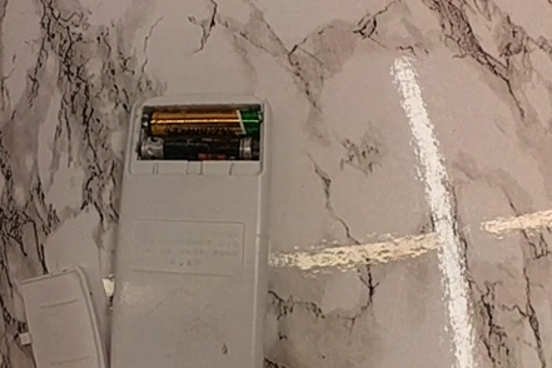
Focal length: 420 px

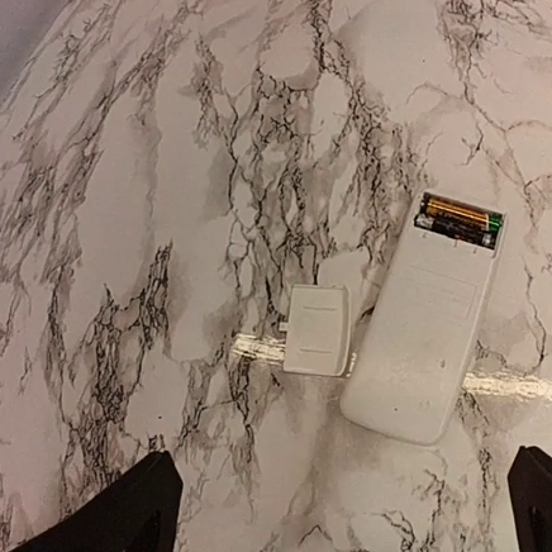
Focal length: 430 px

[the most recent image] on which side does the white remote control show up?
Right.
